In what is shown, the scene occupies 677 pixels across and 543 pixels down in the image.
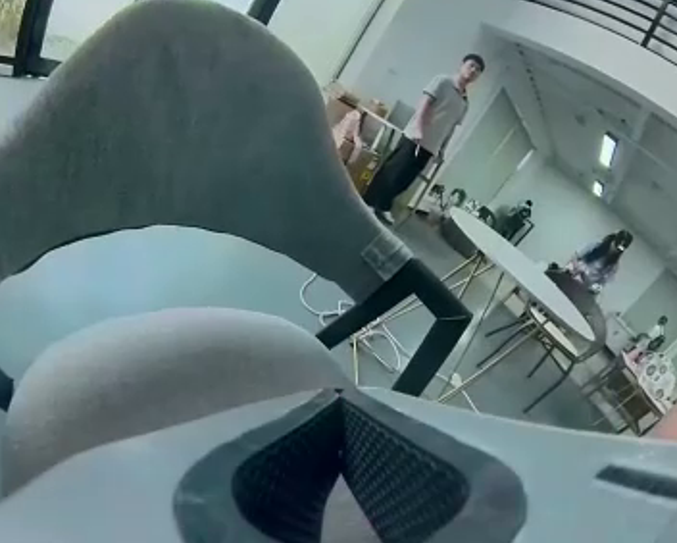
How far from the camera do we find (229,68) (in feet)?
0.892

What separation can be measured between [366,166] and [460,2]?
83.62 inches

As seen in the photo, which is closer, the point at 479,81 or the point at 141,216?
the point at 141,216

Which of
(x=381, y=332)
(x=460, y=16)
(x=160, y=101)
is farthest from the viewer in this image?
(x=460, y=16)

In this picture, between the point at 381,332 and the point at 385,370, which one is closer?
the point at 385,370

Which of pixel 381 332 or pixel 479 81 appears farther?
pixel 479 81

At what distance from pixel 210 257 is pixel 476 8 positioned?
3.586 meters

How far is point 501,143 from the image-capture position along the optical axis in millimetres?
4656

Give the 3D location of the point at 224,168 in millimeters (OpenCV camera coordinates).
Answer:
(-144, -128, 335)

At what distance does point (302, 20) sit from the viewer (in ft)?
6.300

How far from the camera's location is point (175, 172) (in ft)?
0.996

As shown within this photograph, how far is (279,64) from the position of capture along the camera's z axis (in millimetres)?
296

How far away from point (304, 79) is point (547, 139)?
6.381 metres

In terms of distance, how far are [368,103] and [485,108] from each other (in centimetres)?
240.2

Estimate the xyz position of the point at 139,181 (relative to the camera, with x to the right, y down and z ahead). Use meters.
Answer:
(-0.222, -0.096, 0.274)

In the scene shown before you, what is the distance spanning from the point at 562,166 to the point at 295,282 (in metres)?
5.840

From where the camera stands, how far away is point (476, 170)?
15.894ft

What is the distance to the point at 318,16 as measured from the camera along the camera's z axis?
6.387 feet

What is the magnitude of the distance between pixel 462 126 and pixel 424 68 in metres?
1.401

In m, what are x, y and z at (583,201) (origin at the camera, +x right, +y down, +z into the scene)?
(4.510, -1.188, 4.329)

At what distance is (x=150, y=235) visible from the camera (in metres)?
1.004

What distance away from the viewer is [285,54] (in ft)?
0.969

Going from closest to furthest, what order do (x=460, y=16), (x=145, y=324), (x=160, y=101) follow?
(x=160, y=101)
(x=145, y=324)
(x=460, y=16)
